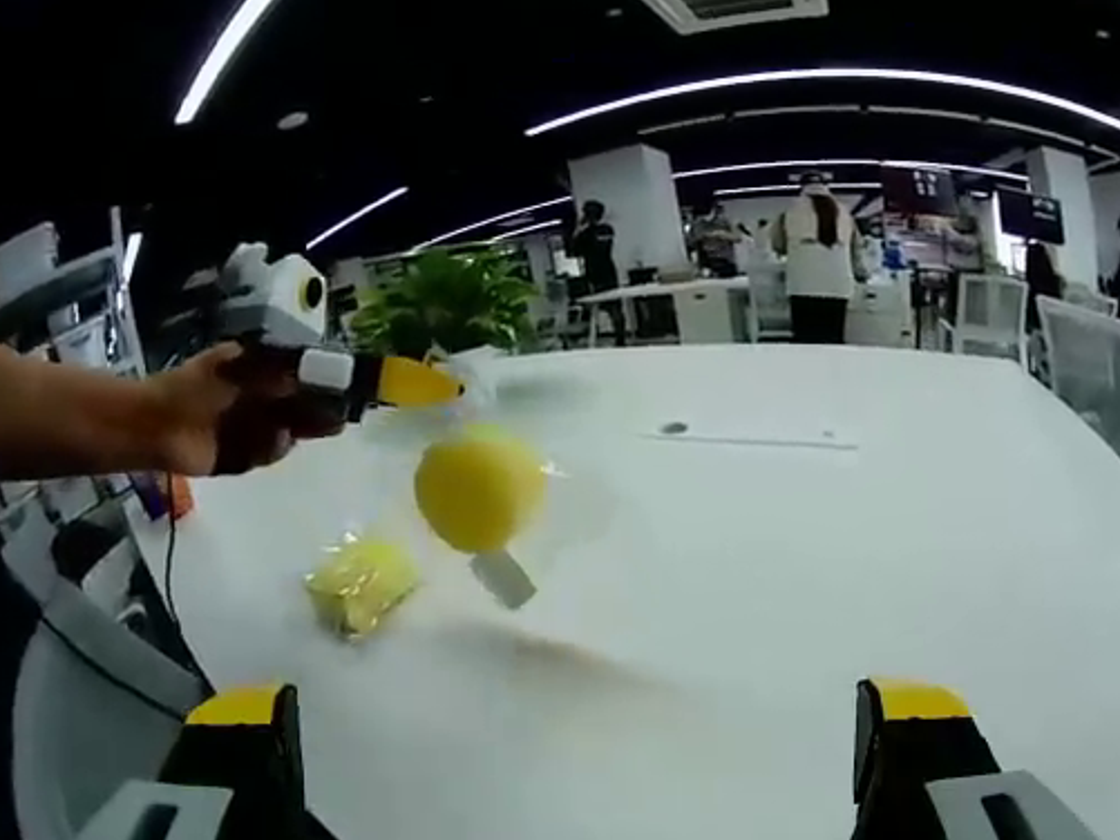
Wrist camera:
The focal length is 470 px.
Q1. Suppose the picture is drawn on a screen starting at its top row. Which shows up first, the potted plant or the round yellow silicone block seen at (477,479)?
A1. the potted plant

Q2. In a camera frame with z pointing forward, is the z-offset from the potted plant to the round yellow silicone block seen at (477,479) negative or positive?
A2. negative

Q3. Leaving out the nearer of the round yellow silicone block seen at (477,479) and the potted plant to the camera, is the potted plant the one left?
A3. yes

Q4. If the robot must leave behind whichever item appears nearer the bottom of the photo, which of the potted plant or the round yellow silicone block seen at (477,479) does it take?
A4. the potted plant

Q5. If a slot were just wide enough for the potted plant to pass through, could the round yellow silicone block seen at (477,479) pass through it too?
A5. yes

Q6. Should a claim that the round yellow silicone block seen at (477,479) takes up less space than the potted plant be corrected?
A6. no

